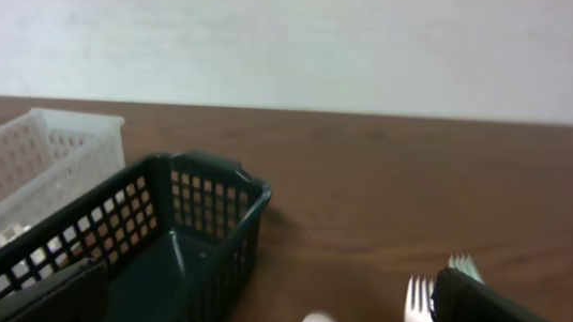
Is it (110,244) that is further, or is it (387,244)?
(387,244)

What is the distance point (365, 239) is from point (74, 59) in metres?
0.565

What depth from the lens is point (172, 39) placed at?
550 mm

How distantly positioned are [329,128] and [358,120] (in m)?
0.064

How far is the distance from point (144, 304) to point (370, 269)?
0.195 metres

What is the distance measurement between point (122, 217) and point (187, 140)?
24.4cm

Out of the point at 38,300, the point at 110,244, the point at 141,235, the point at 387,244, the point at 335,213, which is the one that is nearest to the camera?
the point at 38,300

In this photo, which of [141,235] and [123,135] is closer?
[141,235]

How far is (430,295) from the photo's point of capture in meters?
0.294

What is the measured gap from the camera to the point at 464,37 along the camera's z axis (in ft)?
1.731

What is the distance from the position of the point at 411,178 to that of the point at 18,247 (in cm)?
40.5

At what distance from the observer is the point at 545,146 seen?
53.3 cm

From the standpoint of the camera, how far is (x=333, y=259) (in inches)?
12.77

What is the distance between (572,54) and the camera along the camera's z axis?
1.746ft

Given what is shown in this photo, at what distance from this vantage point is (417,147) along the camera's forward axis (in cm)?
51.7

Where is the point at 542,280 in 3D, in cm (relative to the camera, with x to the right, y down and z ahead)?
(22.4, 10.5, 31.3)

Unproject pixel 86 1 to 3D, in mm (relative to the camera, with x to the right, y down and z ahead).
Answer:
(-315, -251, 528)

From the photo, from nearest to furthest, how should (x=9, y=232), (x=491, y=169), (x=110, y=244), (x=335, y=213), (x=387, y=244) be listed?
(x=9, y=232)
(x=110, y=244)
(x=387, y=244)
(x=335, y=213)
(x=491, y=169)

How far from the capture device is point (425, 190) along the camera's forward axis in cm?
42.4

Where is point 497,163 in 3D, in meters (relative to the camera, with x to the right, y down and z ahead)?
(0.288, 0.003, 0.488)

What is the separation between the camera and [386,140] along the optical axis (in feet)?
1.754

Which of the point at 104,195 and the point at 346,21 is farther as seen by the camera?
the point at 346,21

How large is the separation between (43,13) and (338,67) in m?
0.490
